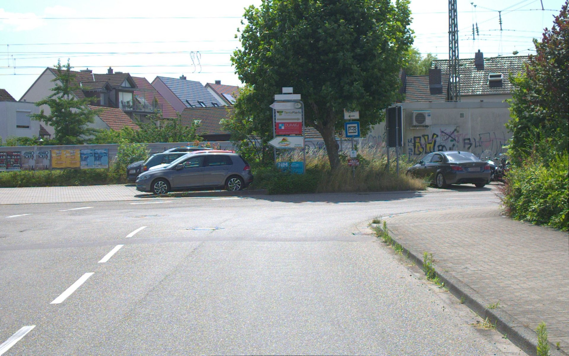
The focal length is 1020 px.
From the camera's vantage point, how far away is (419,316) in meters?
9.61

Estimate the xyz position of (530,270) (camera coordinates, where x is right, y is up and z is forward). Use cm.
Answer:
(294, -113, 1207)

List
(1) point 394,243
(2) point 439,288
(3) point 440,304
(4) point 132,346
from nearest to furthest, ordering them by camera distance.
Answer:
(4) point 132,346 < (3) point 440,304 < (2) point 439,288 < (1) point 394,243

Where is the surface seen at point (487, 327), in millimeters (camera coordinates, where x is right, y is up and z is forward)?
(1822, -1356, 9040)

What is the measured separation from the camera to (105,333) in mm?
8778

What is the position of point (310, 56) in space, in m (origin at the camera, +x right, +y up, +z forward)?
(1.05, 4.36, 37.85)

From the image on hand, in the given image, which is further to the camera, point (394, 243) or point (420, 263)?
point (394, 243)

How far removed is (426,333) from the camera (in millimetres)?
8659

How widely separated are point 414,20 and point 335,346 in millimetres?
32325

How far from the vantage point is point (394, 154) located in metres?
43.4

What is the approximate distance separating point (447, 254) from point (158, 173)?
22.6 m

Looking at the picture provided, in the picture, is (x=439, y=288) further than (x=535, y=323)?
Yes

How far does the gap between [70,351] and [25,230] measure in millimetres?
15260

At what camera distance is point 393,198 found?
33642 millimetres

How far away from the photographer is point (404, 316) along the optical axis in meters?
9.60

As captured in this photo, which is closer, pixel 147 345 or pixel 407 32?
pixel 147 345

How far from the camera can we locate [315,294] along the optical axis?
1121 cm

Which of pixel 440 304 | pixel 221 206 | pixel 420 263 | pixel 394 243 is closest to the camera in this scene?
pixel 440 304

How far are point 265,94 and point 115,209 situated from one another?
36.9ft

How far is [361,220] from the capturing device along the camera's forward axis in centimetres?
2360

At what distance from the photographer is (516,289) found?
1048cm

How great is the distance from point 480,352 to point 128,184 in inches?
1428

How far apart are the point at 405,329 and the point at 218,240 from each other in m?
9.48
